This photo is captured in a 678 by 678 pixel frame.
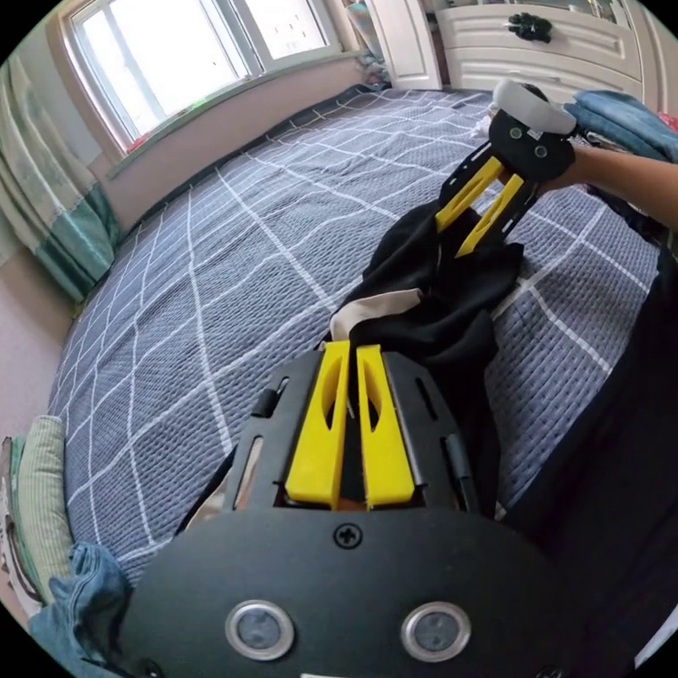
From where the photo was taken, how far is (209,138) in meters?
1.116

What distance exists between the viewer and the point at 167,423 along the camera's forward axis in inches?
12.08

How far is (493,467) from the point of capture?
0.526 feet

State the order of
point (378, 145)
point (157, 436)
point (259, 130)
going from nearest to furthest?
1. point (157, 436)
2. point (378, 145)
3. point (259, 130)

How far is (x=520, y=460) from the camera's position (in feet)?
0.565

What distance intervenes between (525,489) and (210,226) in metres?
0.904

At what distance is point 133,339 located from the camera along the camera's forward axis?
490mm

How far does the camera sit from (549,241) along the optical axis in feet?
0.964

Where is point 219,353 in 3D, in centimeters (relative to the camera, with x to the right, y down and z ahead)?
(-17.7, 2.0, 34.7)

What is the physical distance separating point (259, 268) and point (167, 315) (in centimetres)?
24.7

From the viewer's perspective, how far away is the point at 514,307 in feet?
0.790

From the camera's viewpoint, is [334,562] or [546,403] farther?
[546,403]

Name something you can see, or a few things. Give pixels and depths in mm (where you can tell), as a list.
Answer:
- window (189, 17)
- curtain (56, 203)
- grey checked bed (234, 265): 488 mm
- black pants (447, 310)

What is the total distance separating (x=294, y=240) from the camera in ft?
1.520

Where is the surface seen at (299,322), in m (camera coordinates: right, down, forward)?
(-0.052, -0.023, 0.333)

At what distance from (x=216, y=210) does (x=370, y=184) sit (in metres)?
0.558

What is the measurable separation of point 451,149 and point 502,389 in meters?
0.671
